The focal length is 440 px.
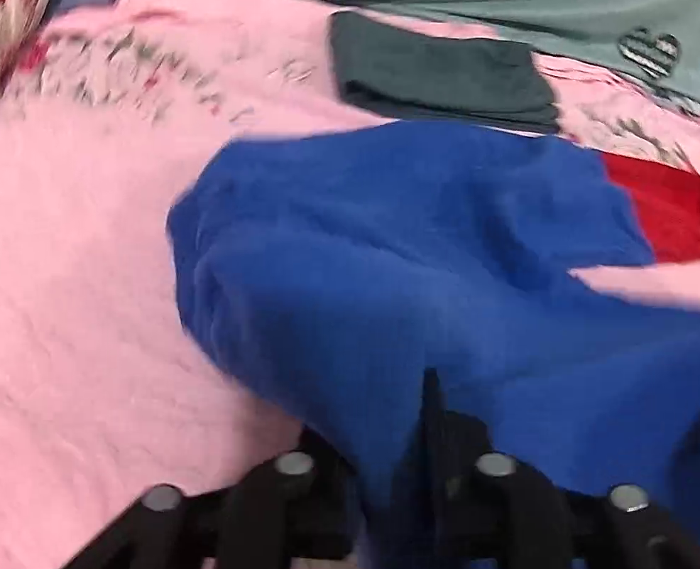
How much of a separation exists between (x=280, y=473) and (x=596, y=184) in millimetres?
389

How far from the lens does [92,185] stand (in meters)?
0.283

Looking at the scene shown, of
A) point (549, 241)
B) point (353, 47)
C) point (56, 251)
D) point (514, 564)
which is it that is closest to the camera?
point (514, 564)

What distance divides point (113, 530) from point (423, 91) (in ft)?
1.350

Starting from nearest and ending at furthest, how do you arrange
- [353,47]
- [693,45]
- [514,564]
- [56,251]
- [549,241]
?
[514,564]
[56,251]
[549,241]
[353,47]
[693,45]

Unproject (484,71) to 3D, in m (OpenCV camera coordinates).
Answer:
(0.143, -0.232, 0.419)

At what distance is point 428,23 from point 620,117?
0.295 metres

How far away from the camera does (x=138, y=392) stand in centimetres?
20.5

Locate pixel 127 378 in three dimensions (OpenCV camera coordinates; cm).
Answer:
(-11.9, 5.0, 20.8)

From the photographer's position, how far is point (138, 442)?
188 millimetres

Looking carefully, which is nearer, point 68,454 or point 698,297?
point 68,454

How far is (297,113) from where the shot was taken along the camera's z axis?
362 millimetres

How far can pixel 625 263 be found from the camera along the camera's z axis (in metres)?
0.319

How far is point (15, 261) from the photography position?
0.768 feet

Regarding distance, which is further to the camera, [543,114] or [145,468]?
[543,114]

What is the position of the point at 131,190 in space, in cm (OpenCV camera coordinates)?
(-16.0, -6.7, 28.6)

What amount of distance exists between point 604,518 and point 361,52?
1.432 feet

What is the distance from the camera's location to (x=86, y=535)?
0.153 m

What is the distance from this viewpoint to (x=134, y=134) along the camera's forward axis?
320mm

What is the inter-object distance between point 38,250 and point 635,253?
468mm

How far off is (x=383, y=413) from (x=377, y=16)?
1.727ft

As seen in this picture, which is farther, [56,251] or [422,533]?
[56,251]

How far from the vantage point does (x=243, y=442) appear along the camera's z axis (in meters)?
0.199
